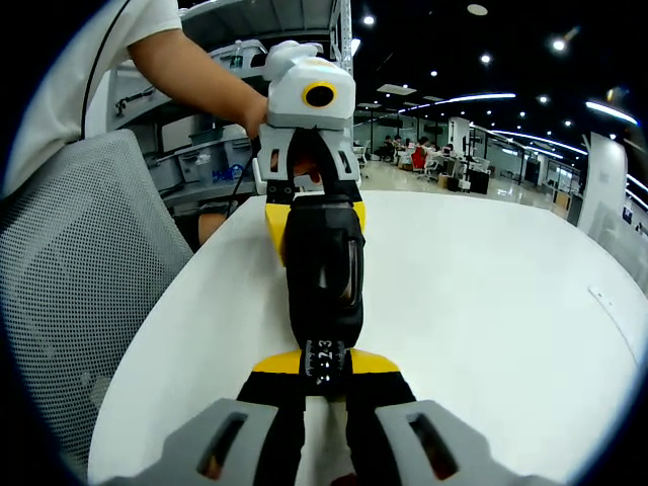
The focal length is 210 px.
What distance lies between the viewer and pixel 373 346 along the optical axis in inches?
5.18

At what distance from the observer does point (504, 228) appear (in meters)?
0.32

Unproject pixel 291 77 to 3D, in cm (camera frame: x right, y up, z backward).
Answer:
(-2.7, 13.0, -11.9)

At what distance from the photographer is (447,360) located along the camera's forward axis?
0.11 m

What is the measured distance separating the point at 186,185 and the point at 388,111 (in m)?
5.80

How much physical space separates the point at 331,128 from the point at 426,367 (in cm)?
20.6

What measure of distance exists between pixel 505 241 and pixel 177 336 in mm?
447

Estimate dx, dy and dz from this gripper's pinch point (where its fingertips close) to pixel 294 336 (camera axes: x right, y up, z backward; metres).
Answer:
(-0.028, 0.001, -0.015)

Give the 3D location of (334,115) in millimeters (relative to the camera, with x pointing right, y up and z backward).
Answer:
(6, 112, -152)

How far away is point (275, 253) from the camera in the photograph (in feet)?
0.79

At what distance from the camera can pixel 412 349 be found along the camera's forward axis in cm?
12.6

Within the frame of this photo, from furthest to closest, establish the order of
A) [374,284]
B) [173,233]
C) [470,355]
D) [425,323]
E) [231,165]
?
1. [231,165]
2. [173,233]
3. [374,284]
4. [425,323]
5. [470,355]

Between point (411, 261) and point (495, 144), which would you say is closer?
point (411, 261)

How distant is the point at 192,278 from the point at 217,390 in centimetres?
13.7

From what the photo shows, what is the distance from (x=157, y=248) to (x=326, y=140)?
221mm

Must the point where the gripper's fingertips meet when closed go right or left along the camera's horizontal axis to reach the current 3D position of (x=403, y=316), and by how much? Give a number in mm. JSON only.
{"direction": "right", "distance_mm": 55}

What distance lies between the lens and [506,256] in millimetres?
226

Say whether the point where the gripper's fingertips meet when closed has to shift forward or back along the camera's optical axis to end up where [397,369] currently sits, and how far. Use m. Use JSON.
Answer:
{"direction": "back", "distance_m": 0.042}

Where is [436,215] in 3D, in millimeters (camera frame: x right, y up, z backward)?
(204, 66, -359)

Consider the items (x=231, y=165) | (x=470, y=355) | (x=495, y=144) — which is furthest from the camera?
(x=495, y=144)

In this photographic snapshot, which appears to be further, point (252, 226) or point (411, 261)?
point (252, 226)

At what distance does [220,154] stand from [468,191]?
4205 millimetres

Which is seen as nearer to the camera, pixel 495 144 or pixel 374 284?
pixel 374 284

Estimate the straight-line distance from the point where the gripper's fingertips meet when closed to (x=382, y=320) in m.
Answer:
0.05

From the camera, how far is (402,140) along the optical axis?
5.18 meters

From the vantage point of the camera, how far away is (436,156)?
3.83 m

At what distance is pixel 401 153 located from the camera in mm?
4722
